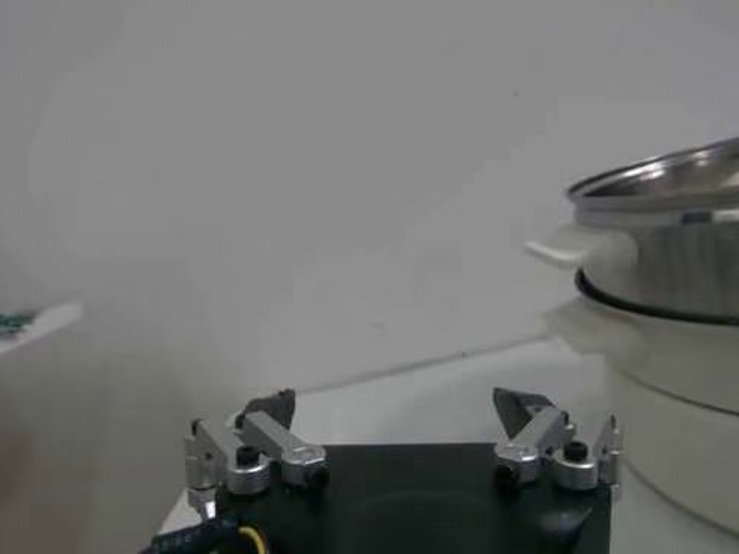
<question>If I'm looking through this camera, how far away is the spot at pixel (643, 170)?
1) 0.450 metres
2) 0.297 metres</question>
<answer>1</answer>
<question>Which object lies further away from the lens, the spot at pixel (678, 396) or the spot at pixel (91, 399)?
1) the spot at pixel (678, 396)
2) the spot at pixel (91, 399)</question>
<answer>2</answer>
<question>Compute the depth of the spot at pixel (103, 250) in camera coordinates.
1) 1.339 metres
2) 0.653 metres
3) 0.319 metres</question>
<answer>2</answer>
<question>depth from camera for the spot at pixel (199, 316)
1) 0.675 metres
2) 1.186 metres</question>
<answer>1</answer>
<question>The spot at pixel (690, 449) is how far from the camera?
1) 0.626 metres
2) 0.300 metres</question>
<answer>2</answer>
